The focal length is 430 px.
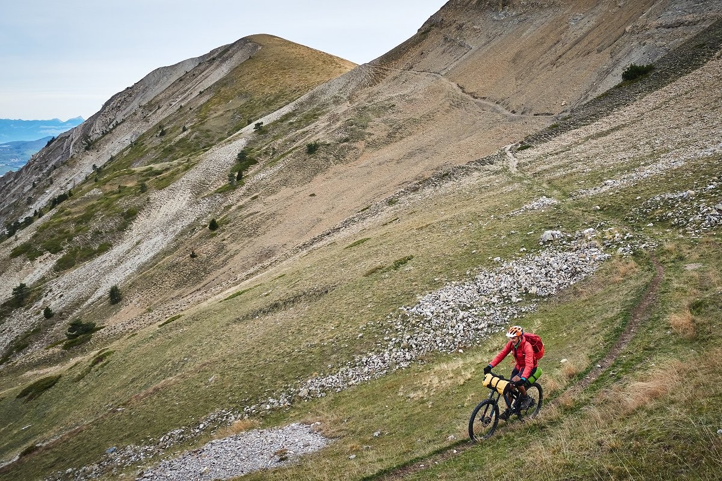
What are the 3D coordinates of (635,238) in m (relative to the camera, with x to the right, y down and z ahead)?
(15.44, -0.12, 24.47)

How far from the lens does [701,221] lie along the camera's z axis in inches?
916

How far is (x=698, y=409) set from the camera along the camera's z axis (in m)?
9.84

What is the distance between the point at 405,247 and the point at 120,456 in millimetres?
24906

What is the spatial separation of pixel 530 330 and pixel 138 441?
946 inches

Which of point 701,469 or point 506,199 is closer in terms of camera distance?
point 701,469

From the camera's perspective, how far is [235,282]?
56469 mm

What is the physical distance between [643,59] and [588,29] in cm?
2096

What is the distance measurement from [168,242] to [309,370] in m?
57.6

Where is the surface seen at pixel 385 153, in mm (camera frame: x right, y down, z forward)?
(4352, -15528, 77562)

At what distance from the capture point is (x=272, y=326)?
34.0 m

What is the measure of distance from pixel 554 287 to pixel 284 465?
53.0 feet

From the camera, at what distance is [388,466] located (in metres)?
14.3

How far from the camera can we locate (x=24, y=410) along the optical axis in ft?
140

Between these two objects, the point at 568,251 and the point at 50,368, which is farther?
the point at 50,368

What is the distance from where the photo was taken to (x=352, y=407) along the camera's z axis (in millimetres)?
21016

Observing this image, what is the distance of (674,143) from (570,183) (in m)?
8.50

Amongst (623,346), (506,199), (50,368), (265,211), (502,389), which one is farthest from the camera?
(265,211)

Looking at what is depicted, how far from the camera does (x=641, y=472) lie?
8.70 m

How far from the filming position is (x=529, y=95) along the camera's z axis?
74688 mm

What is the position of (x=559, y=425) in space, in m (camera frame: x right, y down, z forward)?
(5.57, 5.19, 12.17)

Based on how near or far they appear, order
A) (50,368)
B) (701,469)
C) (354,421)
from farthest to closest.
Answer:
(50,368) > (354,421) > (701,469)
